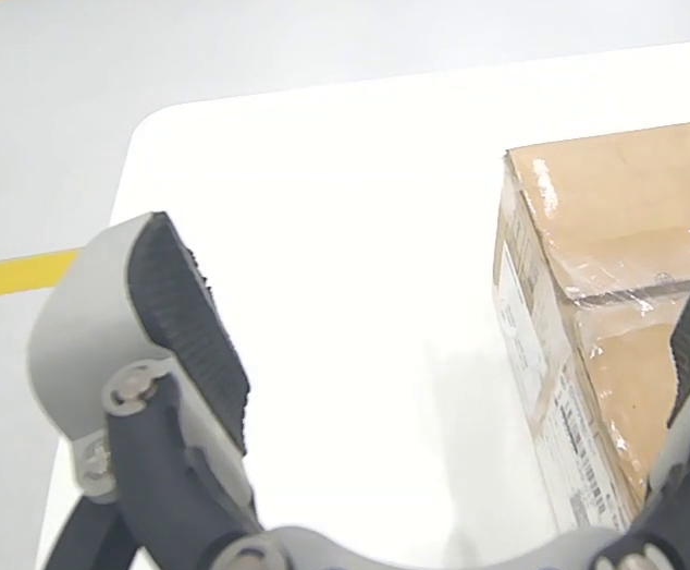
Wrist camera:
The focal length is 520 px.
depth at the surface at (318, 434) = 41 cm
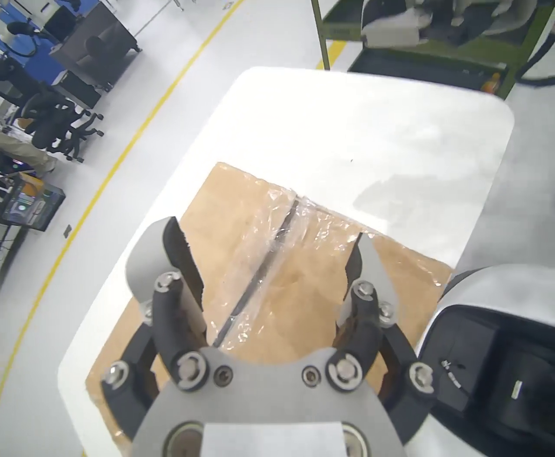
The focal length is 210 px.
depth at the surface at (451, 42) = 14 cm
